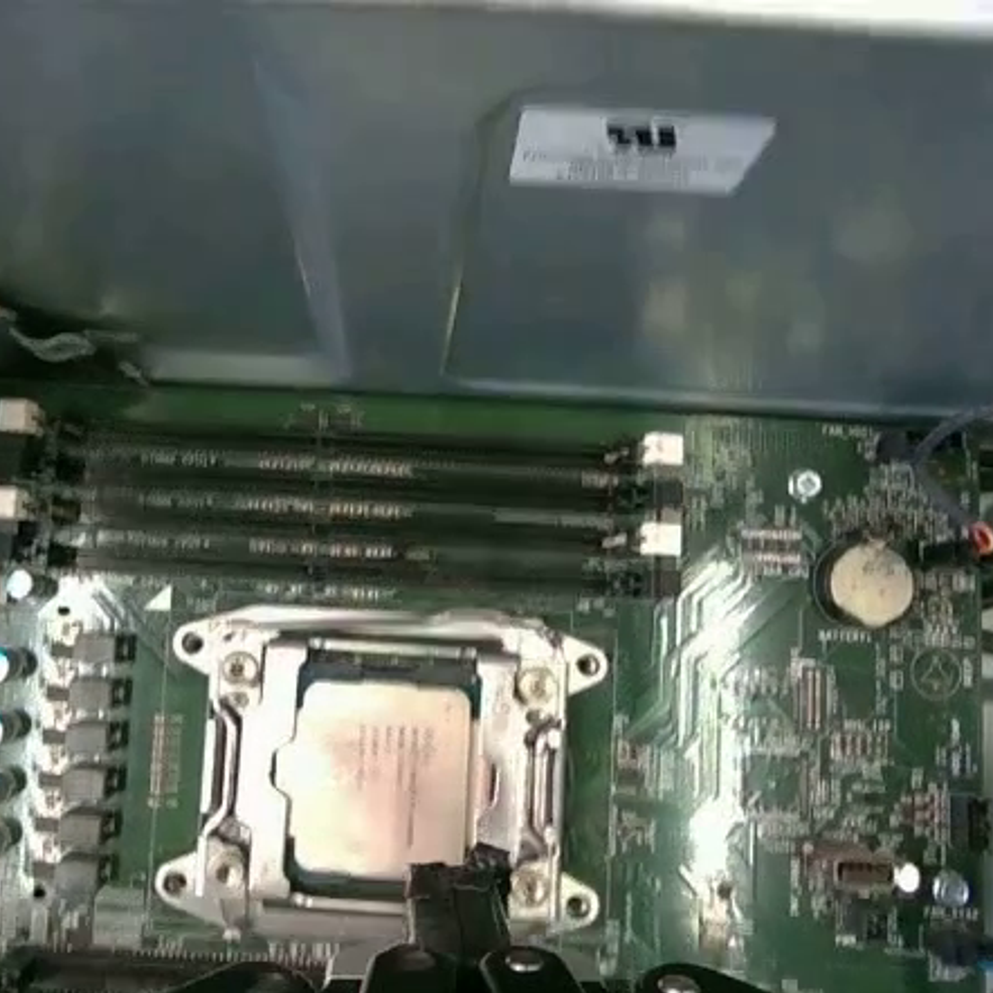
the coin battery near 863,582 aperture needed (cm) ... 2.3
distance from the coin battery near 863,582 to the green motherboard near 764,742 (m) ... 0.045
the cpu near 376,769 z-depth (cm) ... 20.3
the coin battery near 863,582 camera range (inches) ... 8.3
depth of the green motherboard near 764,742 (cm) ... 21.2
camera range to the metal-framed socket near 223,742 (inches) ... 8.1
